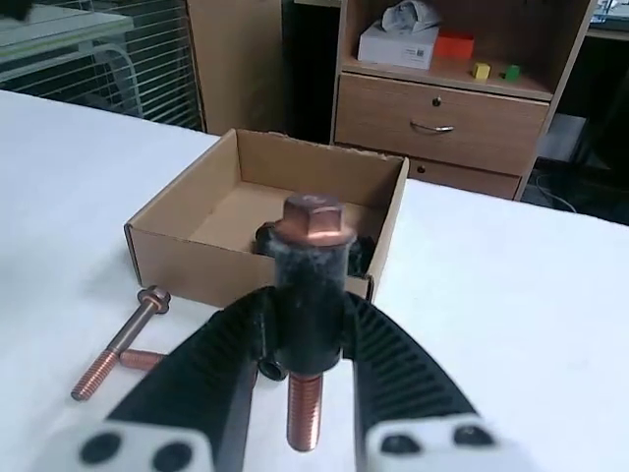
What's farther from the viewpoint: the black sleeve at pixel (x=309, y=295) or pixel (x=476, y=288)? It's pixel (x=476, y=288).
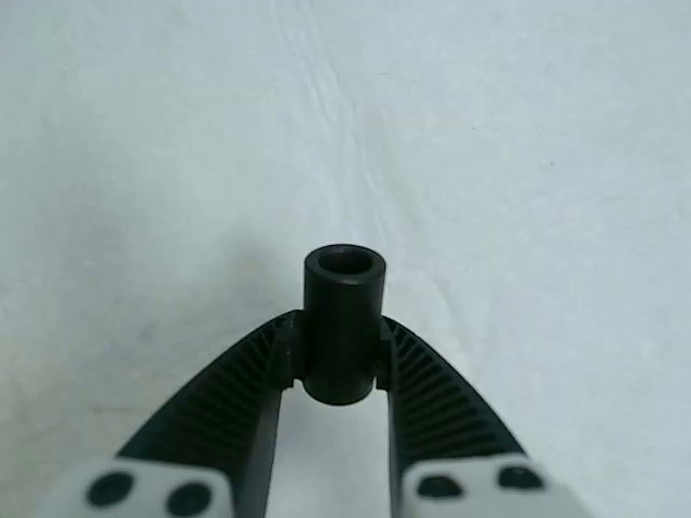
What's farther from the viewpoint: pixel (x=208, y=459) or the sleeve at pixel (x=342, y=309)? It's the sleeve at pixel (x=342, y=309).
